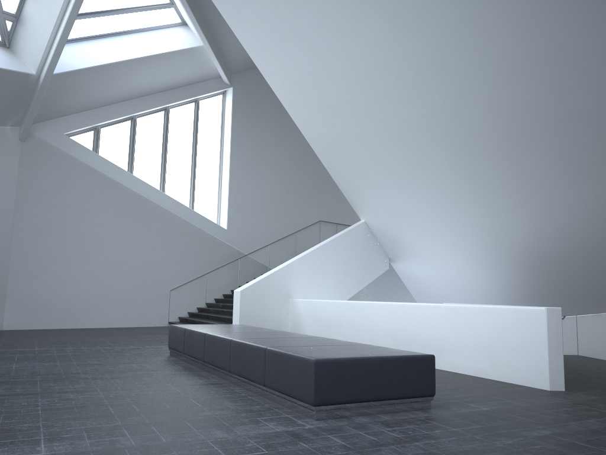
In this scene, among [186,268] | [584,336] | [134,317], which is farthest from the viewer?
[186,268]

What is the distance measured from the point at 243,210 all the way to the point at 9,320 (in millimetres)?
9261

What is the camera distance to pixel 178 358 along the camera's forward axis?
9358 mm

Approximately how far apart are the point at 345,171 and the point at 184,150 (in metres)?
7.84

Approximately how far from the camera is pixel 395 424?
486 cm

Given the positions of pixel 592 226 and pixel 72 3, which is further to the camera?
pixel 72 3

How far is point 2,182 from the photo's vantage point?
1494cm

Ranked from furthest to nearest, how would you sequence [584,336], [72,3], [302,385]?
[72,3]
[584,336]
[302,385]

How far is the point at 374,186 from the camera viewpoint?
14610 mm

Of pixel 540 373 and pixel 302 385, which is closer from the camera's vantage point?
pixel 302 385

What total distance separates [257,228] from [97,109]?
25.1 ft

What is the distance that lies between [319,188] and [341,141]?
418 inches

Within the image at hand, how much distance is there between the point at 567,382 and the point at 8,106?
14.9 metres

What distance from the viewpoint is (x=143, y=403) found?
554 centimetres

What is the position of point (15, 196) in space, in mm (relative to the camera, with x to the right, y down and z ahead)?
(-8512, -920, 15549)

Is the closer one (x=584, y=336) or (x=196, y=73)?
(x=584, y=336)

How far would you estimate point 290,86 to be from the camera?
13463 millimetres

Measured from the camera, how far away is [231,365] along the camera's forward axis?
689cm

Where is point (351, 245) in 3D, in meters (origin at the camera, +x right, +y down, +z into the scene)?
(1.56, 0.58, 16.73)

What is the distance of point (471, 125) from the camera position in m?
9.34

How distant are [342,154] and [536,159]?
638 centimetres

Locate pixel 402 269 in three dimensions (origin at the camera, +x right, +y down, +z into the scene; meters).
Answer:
(3.52, 1.50, 18.64)

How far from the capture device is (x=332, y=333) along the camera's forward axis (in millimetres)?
11990
